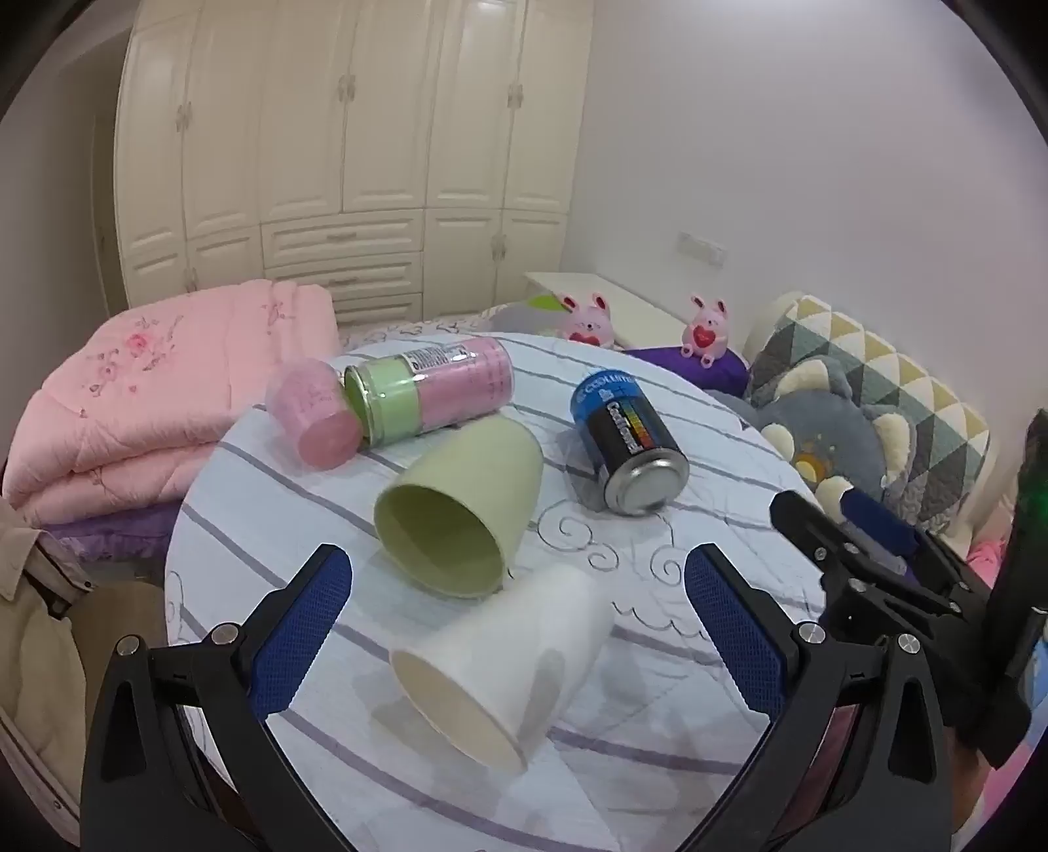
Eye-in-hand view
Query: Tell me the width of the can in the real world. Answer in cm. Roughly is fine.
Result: 6 centimetres.
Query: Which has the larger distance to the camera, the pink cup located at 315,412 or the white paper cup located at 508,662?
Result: The pink cup.
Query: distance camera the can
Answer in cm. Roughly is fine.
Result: 26 centimetres.
